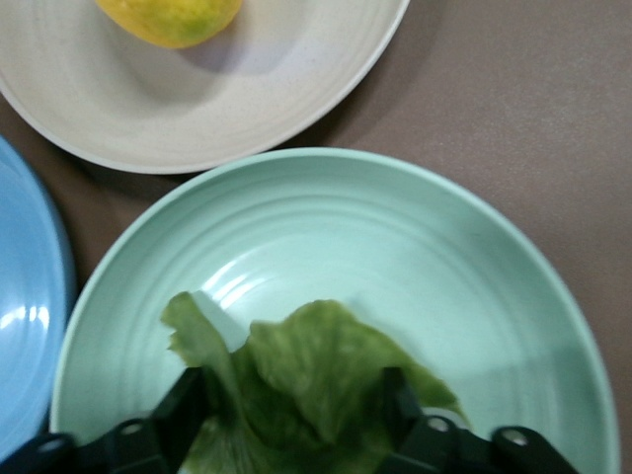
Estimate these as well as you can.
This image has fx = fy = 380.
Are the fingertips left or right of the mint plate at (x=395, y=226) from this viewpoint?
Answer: left
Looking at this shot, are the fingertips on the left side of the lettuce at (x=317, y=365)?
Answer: yes
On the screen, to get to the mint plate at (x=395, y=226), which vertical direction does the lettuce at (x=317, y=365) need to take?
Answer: up
